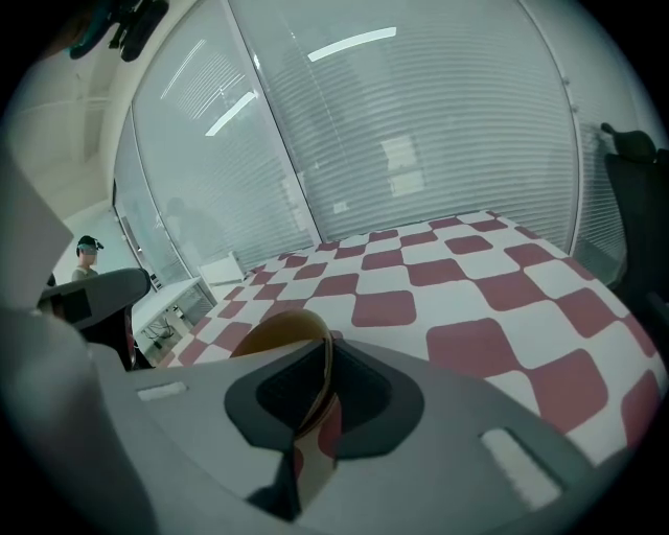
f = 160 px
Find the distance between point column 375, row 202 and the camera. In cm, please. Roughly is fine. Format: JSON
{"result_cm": 44}
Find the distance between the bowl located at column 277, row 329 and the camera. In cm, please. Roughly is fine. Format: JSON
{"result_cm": 14}
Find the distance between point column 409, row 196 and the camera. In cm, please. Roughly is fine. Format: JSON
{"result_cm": 41}
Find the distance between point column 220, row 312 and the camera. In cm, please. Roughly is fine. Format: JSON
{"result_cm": 35}
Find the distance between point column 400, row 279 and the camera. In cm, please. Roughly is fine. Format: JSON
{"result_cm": 25}
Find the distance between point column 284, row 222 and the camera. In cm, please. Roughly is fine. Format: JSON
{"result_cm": 55}
